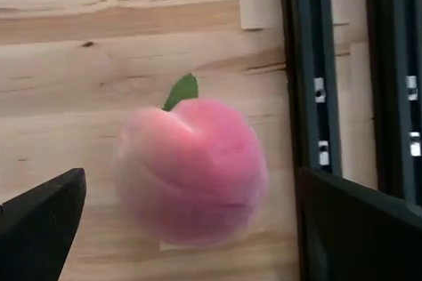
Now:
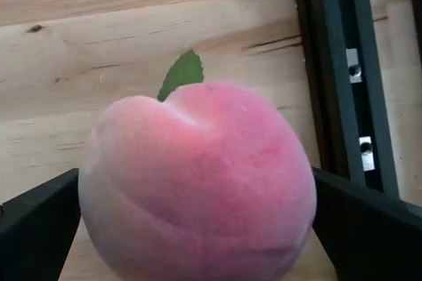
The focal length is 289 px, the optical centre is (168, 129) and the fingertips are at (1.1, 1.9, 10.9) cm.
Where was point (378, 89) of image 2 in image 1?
[335, 108]
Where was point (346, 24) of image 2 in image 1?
[316, 58]
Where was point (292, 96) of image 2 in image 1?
[276, 107]
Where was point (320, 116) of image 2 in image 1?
[295, 123]
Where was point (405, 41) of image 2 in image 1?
[361, 72]
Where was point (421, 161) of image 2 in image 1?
[366, 161]
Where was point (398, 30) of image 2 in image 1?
[357, 63]
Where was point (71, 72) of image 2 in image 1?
[112, 79]
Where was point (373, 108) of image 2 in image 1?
[330, 121]
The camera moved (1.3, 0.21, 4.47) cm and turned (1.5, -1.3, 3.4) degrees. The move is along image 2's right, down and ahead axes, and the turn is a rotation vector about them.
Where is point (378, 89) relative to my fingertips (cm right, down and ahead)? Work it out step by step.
Match in image 1: (335, 108)
Lens distortion: small
Without the rotation = (335, 108) rotated by (-1.5, 1.3, -3.4) degrees = (342, 105)
Disparity in x = 342 − 378 = -36 px
Pixels from centre = 342 − 168 = 174 px
Depth = (focal length × move right − pixels from centre × move ahead) ÷ disparity = (289 × 1.3 − 174 × 4.47) ÷ (-36) = (375.7 − 777.78) ÷ (-36) = -402.08 ÷ (-36) = 11.2 cm
Right of the camera ≈ 8.3 cm
Down from the camera ≈ -1.6 cm
From the fingertips = (right, down, depth) − fingertips = (8.3, -1.6, 11.2) − (1.1, 1.9, 10.9) = (7.2, -3.5, 0.3) cm
Between the fingers? no
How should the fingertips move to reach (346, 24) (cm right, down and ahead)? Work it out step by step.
Match in image 1: (316, 58)
Lens distortion: small
Without the rotation = (316, 58) rotated by (-1.5, 1.3, -3.4) degrees = (319, 56)
Disparity in y = 56 − 24 = 32 px
Pixels from centre = 56 − 129 = -73 px
Depth = (focal length × move down − pixels from centre × move ahead) ÷ disparity = (289 × 0.21 − (-73) × 4.47) ÷ 32 = (60.69 − (-326.31)) ÷ 32 = 387 ÷ 32 = 12.1 cm
Right of the camera = (x − centre x) × depth ÷ focal length = (346 − 168) × 12.1 ÷ 289 = 7.5 cm
Down from the camera = (y − centre y) × depth ÷ focal length = (24 − 129) × 12.1 ÷ 289 = -4.4 cm
From the fingertips = (right, down, depth) − fingertips = (7.5, -4.4, 12.1) − (1.1, 1.9, 10.9) = (6.4, -6.3, 1.2) cm
Between the fingers? no
